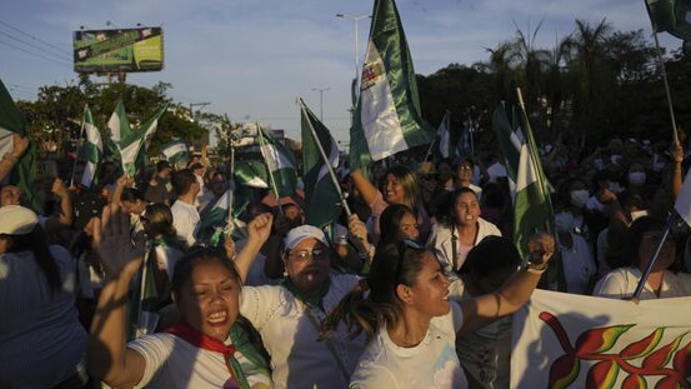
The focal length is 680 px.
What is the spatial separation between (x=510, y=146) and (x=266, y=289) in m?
2.94

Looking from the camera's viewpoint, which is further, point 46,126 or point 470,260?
point 46,126

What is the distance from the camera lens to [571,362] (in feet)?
10.8

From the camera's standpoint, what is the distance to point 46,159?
2011 cm

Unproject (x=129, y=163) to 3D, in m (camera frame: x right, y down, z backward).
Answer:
(-3.00, -0.43, -9.38)

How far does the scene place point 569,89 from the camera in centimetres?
3097

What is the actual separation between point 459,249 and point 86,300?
3.03m

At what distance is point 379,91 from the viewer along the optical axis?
20.2 ft

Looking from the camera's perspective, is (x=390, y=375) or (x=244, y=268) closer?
(x=390, y=375)

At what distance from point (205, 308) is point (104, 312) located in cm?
58

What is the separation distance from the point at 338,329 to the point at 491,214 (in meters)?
4.39

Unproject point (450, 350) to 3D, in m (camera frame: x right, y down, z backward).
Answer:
(0.44, 0.66, -2.84)

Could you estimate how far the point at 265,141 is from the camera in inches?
267

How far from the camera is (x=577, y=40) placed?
32.5m

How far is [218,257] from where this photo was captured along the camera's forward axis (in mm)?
2870

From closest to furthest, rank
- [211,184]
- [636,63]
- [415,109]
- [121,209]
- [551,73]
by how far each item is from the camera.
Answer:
[121,209] < [415,109] < [211,184] < [551,73] < [636,63]

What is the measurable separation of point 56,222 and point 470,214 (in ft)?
11.8

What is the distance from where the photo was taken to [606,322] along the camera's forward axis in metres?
3.31

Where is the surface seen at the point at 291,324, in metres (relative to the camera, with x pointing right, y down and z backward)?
(-0.26, 0.62, -3.22)

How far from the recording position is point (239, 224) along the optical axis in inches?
263

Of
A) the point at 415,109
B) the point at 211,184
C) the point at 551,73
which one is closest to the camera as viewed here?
the point at 415,109

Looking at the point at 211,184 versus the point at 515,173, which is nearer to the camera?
the point at 515,173

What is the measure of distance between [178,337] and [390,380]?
86cm
